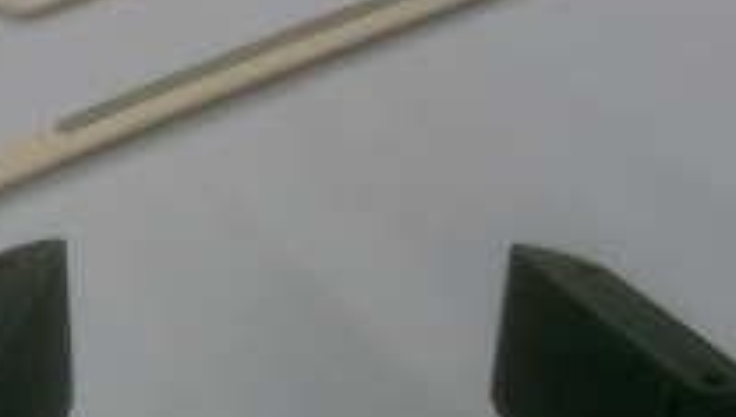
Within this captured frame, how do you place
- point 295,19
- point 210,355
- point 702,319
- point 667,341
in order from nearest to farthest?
point 667,341 → point 210,355 → point 702,319 → point 295,19

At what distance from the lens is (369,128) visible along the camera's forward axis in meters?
0.223

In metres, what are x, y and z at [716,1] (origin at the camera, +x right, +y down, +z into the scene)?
(0.103, -0.062, 0.260)

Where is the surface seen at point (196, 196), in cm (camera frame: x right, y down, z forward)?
(-4.7, -0.3, 20.6)

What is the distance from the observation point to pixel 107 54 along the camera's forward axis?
0.734 feet

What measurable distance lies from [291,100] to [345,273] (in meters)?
0.055

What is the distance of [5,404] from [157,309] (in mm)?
123

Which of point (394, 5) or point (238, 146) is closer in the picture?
point (238, 146)

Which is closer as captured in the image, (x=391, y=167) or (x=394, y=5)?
(x=391, y=167)

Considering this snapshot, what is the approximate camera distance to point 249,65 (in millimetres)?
225

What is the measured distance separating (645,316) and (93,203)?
154 millimetres

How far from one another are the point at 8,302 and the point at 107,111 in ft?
0.474

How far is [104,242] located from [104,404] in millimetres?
44

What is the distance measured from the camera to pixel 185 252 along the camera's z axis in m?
0.198

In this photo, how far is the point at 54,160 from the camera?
0.660ft

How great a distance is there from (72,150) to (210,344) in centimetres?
6.7

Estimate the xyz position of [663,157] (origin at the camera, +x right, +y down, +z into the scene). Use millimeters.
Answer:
(79, -14, 231)

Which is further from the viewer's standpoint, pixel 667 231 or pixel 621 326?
pixel 667 231

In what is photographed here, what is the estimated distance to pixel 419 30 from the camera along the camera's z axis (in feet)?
0.791

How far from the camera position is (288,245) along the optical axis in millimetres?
203

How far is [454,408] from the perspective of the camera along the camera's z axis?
190 millimetres

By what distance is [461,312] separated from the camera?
201 mm

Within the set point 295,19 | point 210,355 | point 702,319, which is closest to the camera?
point 210,355
